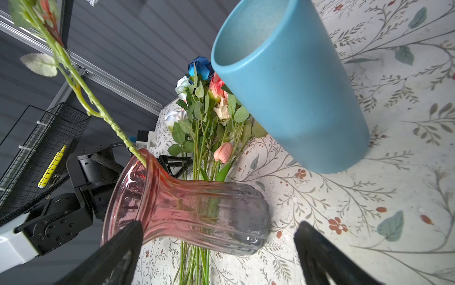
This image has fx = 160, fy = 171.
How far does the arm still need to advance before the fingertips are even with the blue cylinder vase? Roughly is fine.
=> 2 inches.
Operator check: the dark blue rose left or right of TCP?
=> Left.
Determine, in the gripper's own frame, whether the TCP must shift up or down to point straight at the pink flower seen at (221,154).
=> Down.
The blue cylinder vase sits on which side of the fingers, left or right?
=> Right.
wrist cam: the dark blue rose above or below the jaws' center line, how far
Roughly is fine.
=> 2 inches up.
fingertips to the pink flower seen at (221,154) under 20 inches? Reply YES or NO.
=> YES.
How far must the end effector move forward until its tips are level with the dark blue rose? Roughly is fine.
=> 14 inches.
